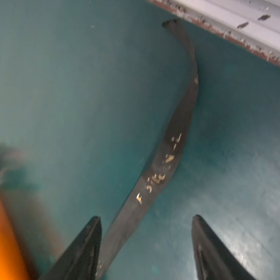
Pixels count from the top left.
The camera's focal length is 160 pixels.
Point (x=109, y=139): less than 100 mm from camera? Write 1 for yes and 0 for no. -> 0
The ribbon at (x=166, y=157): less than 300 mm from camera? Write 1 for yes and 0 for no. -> 1
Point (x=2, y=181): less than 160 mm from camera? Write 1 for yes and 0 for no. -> 0
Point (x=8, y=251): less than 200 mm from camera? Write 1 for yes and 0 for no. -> 0
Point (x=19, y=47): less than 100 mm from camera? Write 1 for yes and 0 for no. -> 0
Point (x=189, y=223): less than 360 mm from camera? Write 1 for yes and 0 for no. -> 1
